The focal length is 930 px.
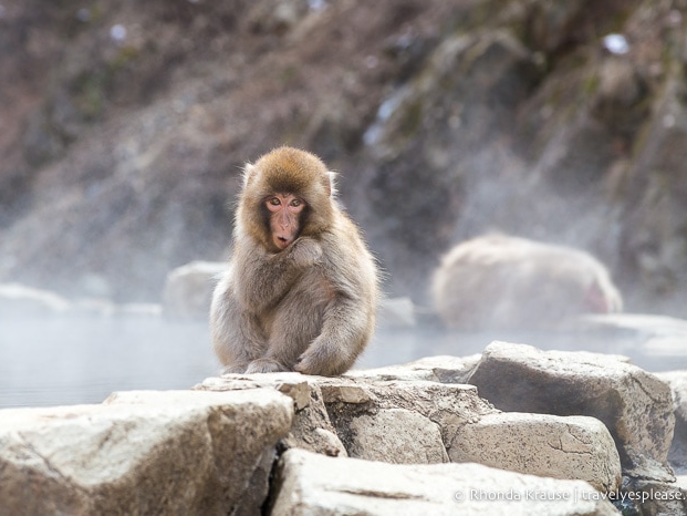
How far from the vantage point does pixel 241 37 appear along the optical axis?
17.5 m

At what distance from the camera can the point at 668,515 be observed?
309cm

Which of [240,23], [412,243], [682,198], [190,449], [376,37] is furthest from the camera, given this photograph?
[240,23]

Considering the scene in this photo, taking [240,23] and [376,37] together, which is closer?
[376,37]

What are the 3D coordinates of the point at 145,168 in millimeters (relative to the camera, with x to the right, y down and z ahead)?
(-3135, -1410, 14739)

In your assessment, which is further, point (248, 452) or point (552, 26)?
point (552, 26)

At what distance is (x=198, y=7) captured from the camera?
716 inches

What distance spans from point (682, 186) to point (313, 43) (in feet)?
27.3

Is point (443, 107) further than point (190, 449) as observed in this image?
Yes

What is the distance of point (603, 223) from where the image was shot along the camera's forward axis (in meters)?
9.12

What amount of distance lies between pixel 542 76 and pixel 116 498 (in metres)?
10.1

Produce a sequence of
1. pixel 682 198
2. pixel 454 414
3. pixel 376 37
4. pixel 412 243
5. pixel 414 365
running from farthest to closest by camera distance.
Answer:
1. pixel 376 37
2. pixel 412 243
3. pixel 682 198
4. pixel 414 365
5. pixel 454 414

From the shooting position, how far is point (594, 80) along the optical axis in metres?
10.1

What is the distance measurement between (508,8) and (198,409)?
35.0 feet

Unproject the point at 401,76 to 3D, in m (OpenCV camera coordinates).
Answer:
(0.81, -2.53, 13.07)

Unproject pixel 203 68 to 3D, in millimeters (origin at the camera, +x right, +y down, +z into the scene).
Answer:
(-2590, -3498, 17172)

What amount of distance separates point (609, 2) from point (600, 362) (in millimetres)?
8826

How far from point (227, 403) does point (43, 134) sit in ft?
54.8

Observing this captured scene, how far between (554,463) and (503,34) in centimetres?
921

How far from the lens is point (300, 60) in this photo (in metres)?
15.3

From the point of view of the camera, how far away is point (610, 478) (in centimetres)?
303

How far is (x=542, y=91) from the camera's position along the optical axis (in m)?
11.1

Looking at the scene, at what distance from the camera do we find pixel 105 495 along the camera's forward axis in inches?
78.6
